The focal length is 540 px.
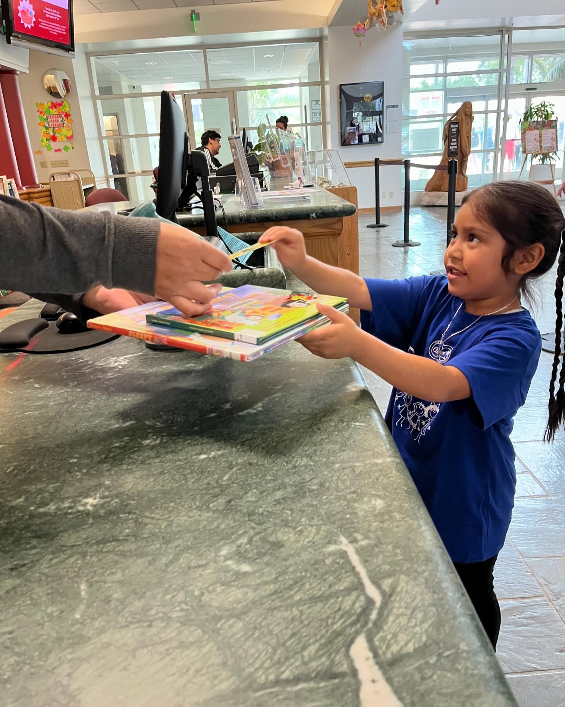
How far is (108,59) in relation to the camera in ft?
29.3

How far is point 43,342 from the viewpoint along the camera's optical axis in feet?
3.57

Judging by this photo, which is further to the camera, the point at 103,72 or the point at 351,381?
the point at 103,72

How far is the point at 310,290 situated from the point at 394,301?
0.75 ft

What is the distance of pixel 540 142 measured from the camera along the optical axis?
9109 mm

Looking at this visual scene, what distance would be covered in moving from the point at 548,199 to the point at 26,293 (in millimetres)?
893

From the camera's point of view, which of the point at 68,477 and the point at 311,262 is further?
the point at 311,262

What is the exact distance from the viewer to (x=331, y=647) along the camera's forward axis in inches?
14.5

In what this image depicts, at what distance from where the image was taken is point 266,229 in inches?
83.7

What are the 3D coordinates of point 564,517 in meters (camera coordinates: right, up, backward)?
(0.90, -0.52, -1.70)

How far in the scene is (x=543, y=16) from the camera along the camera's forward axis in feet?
27.7

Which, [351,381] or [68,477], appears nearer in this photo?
[68,477]

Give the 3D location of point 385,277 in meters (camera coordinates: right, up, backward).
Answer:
(0.88, 0.65, -4.58)

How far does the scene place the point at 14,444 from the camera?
0.70 m

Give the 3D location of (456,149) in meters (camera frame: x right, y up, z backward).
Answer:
(1.55, 1.82, -4.80)

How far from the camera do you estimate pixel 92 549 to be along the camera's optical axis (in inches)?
19.3

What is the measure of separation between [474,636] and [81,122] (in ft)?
31.8

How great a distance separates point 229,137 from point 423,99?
29.7 ft

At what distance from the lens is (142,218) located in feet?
2.35

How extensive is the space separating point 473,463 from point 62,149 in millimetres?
9366

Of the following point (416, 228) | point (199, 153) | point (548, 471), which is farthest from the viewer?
point (416, 228)

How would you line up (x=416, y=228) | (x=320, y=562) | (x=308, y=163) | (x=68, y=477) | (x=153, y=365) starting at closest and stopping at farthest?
(x=320, y=562) < (x=68, y=477) < (x=153, y=365) < (x=308, y=163) < (x=416, y=228)

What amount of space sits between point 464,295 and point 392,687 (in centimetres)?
79
